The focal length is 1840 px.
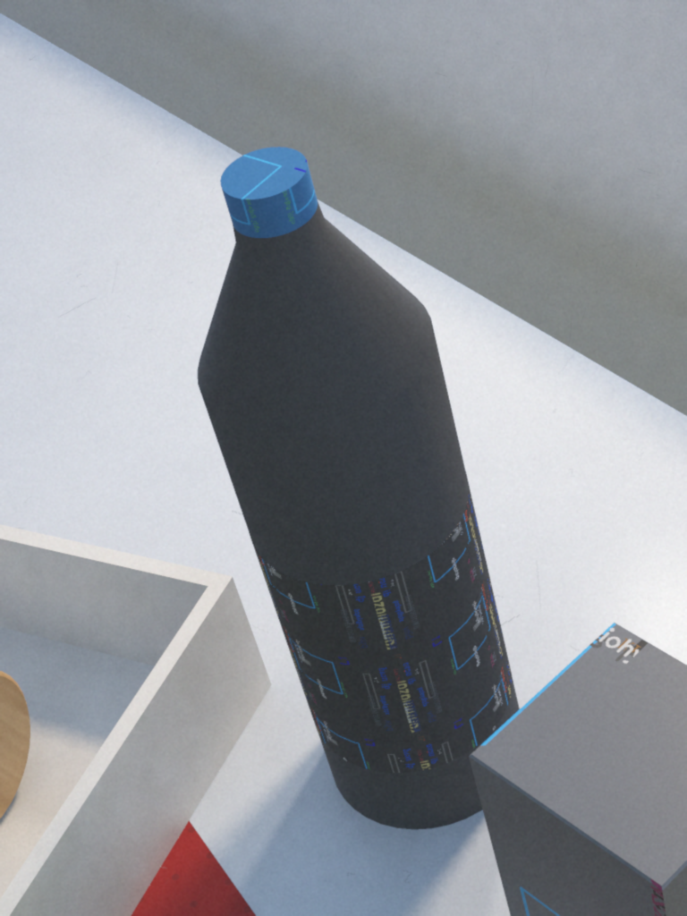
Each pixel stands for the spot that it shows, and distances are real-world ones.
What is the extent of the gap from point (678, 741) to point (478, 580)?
0.179m

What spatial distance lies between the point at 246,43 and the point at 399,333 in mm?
716

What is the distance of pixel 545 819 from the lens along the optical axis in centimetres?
55.5

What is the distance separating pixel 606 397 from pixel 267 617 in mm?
217

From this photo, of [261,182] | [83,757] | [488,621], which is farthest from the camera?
[83,757]

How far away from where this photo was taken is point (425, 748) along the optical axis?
0.754m

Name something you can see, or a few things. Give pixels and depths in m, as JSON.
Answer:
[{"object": "bottle", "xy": [355, 500], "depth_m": 0.659}]

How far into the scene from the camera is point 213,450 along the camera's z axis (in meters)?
1.001

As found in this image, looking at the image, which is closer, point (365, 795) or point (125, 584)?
point (365, 795)

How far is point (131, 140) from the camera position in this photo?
125.6 centimetres

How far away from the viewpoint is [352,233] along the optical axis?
3.684 ft

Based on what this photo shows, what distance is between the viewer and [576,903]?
1.892 feet

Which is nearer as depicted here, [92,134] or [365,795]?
[365,795]

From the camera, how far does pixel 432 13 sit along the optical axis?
42.76 inches

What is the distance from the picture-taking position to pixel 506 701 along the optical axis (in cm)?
77.6

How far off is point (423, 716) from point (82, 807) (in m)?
0.142

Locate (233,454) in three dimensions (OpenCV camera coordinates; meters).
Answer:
(-0.039, -0.001, 0.664)

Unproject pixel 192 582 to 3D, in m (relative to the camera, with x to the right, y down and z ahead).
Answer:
(-0.067, 0.056, 0.821)
